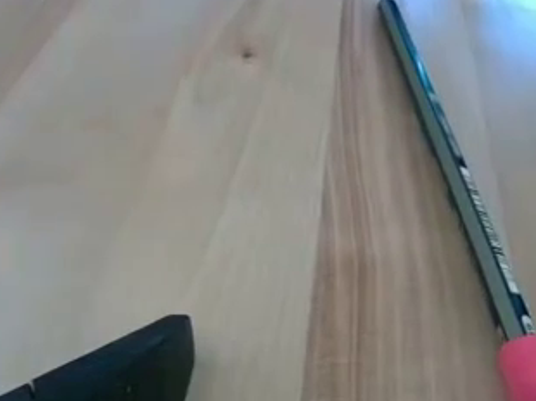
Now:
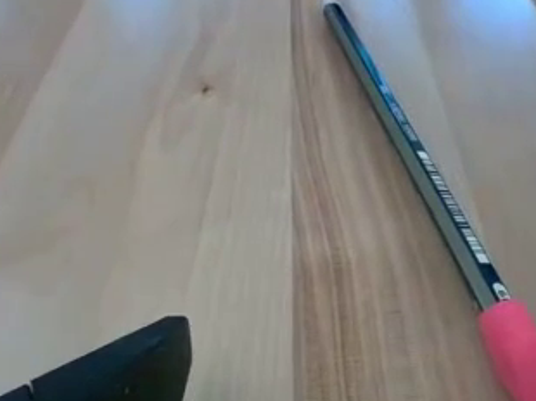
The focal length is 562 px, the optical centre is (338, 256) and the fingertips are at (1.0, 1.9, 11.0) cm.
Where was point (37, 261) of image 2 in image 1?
[42, 196]
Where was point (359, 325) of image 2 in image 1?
[376, 328]
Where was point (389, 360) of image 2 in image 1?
[403, 370]
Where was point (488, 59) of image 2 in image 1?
[533, 90]
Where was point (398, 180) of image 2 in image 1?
[434, 190]
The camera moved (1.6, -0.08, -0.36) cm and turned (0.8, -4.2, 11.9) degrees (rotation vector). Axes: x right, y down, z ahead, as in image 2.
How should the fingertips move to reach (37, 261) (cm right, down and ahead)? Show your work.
Same point in image 1: (42, 196)
Lens distortion: small
Without the rotation = (42, 196) rotated by (-0.8, 4.2, -11.9) degrees = (88, 262)
Shift in x = 88 - 37 = 51 px
Pixels from centre = 88 - 338 = -250 px
Depth = (focal length * move right - pixels from centre * move ahead) / shift = (562 * 1.6 - (-250) * (-0.36)) / 51 = (899.2 - 90) / 51 = 809.2 / 51 = 15.9 cm
Right of the camera = (x - centre x) * depth / focal length = (37 - 338) * 15.9 / 562 = -8.5 cm
Down from the camera = (y - centre y) * depth / focal length = (261 - 256) * 15.9 / 562 = 0.1 cm
From the fingertips = (right, down, depth) - fingertips = (-8.5, 0.1, 15.9) - (1.0, 1.9, 11.0) = (-9.5, -1.8, 4.9) cm
Is that point where the fingertips would close? no
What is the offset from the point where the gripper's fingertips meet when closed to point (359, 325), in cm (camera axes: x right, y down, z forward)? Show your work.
Same point in image 1: (376, 328)
Lens distortion: small
Without the rotation = (376, 328) rotated by (-0.8, 4.2, -11.9) degrees = (433, 323)
Shift in x = 433 - 359 = 74 px
Pixels from centre = 433 - 338 = 95 px
Depth = (focal length * move right - pixels from centre * move ahead) / shift = (562 * 1.6 - 95 * (-0.36)) / 74 = (899.2 - (-34.2)) / 74 = 933.4 / 74 = 12.6 cm
Right of the camera = (x - centre x) * depth / focal length = (359 - 338) * 12.6 / 562 = 0.5 cm
Down from the camera = (y - centre y) * depth / focal length = (325 - 256) * 12.6 / 562 = 1.5 cm
From the fingertips = (right, down, depth) - fingertips = (0.5, 1.5, 12.6) - (1.0, 1.9, 11.0) = (-0.5, -0.4, 1.6) cm
Is that point where the fingertips would close? no
